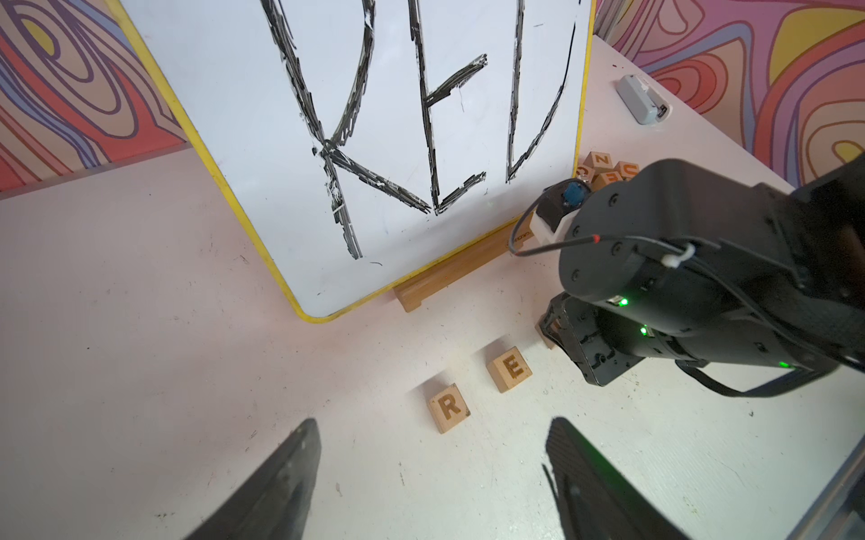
Determine whether the block located at 448,409 is positioned to the right of the gripper in the frame. Format: JSON
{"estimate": true}
Determine whether the wooden stand located at 488,248 is positioned to the right of the gripper in the frame. Format: JSON
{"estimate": true}
Teleop check — nudging the hand 7.3 cm forward, would it still be short of the block located at 448,409? Format: JSON
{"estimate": true}
if the hand moves 50 cm straight ahead, does it still fall short of the wooden stand located at 488,248
Format: JSON
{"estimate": false}
